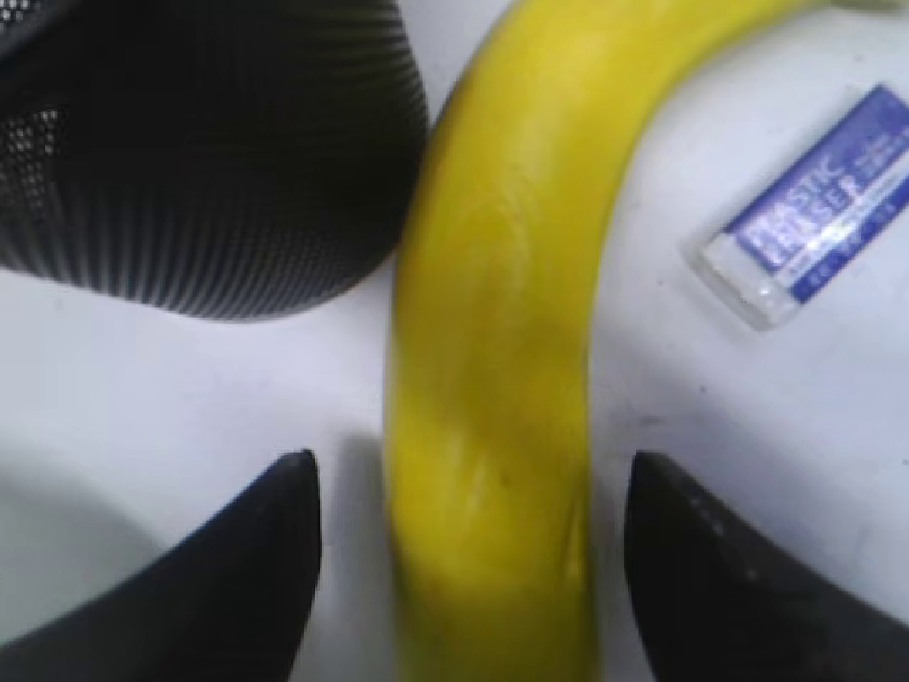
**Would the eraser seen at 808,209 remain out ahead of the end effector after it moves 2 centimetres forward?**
yes

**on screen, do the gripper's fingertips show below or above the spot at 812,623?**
The gripper's fingertips appear above the spot at 812,623 in the picture.

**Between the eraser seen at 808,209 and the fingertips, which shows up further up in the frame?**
The eraser seen at 808,209 is further up in the frame.

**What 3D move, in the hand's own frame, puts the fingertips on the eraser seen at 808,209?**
Shift 2.5 inches to the right, 1.9 inches up and 1.2 inches forward.

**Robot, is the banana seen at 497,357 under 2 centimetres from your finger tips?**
no

